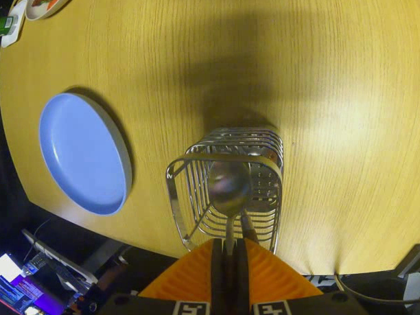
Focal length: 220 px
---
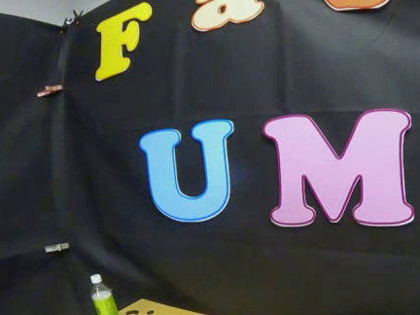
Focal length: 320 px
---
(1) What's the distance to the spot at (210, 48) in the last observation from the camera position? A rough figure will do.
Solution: 85 centimeters
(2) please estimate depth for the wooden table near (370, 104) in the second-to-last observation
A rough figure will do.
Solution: 16 centimeters
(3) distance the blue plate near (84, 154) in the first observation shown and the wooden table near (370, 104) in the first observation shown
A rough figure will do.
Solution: 38 centimeters
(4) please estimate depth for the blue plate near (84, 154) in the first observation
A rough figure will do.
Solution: 32 centimeters
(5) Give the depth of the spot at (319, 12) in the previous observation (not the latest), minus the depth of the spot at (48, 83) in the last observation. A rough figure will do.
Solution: -109 centimeters
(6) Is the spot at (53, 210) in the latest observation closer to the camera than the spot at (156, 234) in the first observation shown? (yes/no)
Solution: No
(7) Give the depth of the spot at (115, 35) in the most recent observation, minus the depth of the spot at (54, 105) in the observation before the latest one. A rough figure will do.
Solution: 78 centimeters
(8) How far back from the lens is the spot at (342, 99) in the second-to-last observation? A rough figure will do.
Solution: 17 centimeters
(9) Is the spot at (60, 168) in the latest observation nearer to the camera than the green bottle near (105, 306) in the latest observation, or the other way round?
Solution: The green bottle near (105, 306) in the latest observation
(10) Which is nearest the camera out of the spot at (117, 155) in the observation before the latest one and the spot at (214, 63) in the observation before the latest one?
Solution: The spot at (214, 63) in the observation before the latest one
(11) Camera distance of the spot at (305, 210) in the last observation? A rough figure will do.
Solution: 73 centimeters
